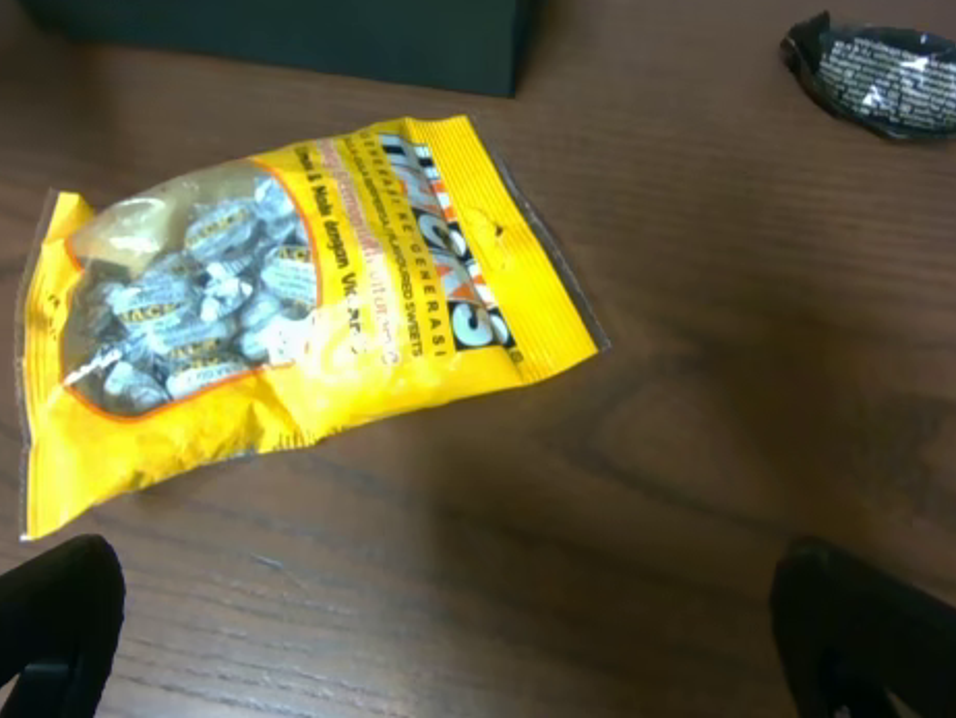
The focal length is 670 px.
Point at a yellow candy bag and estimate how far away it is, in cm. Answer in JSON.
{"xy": [321, 290], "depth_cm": 18.8}
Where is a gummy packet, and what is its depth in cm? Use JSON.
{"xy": [897, 79], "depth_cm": 22.5}
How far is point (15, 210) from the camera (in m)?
0.250
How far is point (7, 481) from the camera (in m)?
0.210
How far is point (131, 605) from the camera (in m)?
0.194
